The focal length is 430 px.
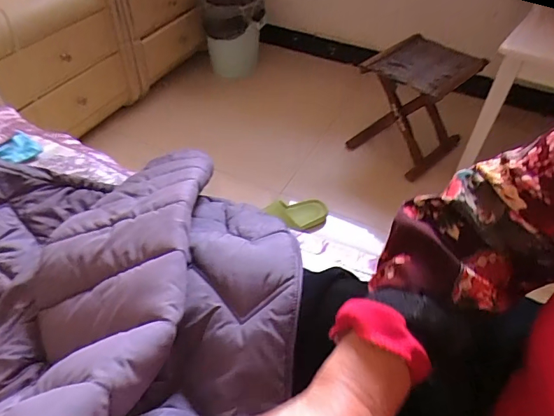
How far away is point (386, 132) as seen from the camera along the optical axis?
1341 mm

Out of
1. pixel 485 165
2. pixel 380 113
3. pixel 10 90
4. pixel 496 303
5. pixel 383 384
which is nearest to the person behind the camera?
pixel 383 384

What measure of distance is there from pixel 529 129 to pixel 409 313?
1.562 meters

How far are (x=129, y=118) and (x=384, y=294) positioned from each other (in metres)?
1.434

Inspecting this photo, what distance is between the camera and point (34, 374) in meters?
0.387

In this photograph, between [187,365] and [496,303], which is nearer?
[496,303]

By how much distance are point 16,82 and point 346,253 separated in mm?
1048

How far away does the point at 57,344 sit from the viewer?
1.279 ft

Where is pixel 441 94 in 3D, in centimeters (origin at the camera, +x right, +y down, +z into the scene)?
(45.5, -31.4, 118.5)

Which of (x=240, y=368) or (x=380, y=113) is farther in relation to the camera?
(x=380, y=113)

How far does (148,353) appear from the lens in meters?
0.309

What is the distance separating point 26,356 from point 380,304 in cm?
32.8

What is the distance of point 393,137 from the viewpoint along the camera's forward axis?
131.8cm

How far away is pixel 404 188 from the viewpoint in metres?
1.353

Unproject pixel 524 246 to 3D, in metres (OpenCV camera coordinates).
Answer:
(0.184, 0.028, 0.319)

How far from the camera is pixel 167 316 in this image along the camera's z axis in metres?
0.337

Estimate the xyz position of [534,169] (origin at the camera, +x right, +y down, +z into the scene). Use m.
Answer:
(0.181, -0.027, 0.302)

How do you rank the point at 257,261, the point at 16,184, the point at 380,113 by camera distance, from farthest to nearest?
1. the point at 380,113
2. the point at 16,184
3. the point at 257,261

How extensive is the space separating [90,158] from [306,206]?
60.9 centimetres

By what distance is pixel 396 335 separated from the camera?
0.286 m

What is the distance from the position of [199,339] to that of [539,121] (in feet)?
5.353

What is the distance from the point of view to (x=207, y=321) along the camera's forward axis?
0.382m

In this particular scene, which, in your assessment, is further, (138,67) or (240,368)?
(138,67)
